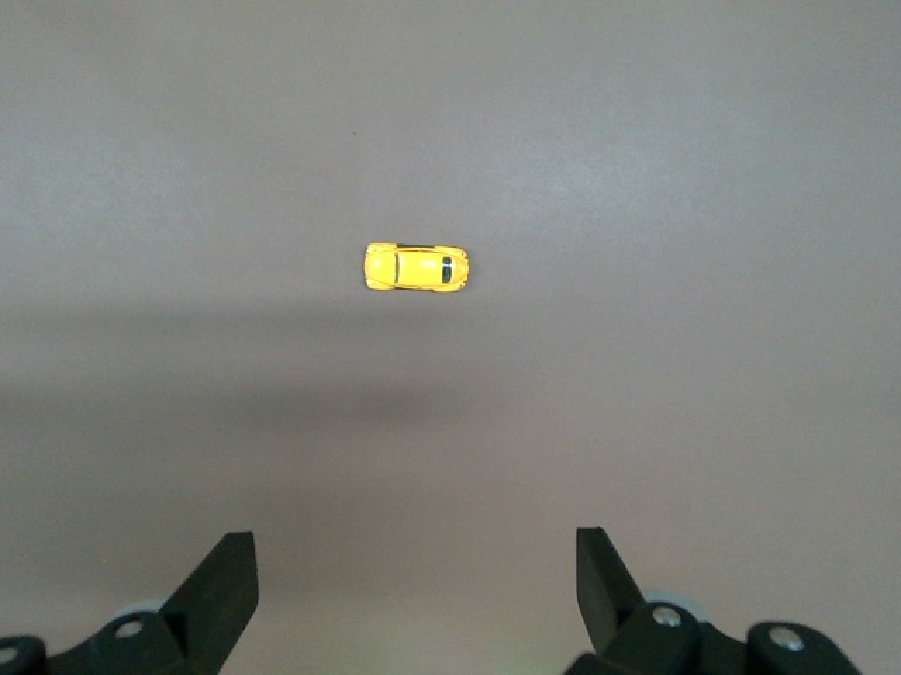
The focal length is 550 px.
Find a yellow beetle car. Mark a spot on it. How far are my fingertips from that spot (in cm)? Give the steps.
Where the fingertips would meet: at (418, 537), depth ≈ 16.4 cm
Yellow beetle car: at (417, 269), depth ≈ 53.2 cm
Ahead = object depth − fingertip depth = 53.2 − 16.4 = 36.8 cm
Right of the fingertips ≈ -2.5 cm
Down from the fingertips ≈ -12.8 cm
Straight-line distance = √(ahead² + right² + down²) = √(36.8² + (-2.5)² + (-12.8)²) = 39.0 cm
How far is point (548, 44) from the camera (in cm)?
52.4
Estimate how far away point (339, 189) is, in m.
0.560
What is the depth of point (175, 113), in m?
0.556
